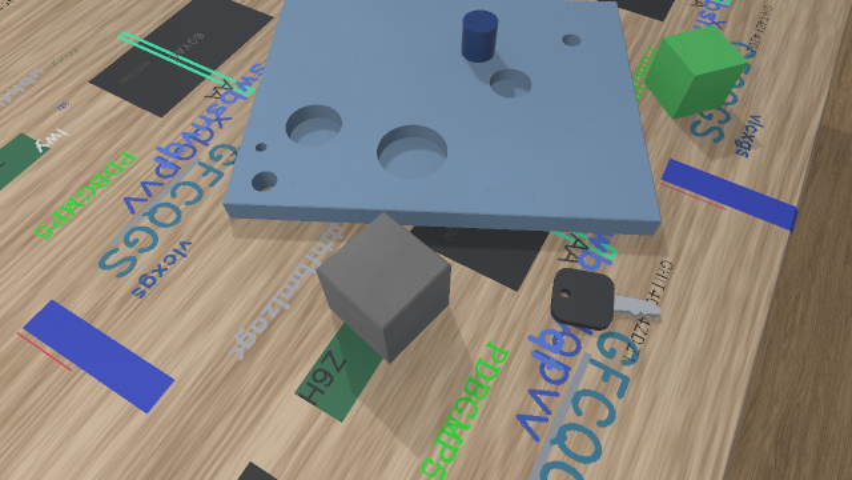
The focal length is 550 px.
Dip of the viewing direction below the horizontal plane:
58°
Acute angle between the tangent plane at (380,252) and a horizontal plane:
0°
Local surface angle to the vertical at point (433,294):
0°
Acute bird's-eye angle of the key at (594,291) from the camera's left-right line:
12°
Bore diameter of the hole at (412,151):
3 centimeters
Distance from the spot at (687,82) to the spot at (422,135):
13 centimeters
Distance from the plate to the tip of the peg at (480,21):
2 centimeters
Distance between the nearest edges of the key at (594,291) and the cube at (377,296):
4 centimeters
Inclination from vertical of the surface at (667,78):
0°
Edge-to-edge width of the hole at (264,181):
1 centimeter
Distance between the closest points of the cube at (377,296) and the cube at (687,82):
15 centimeters
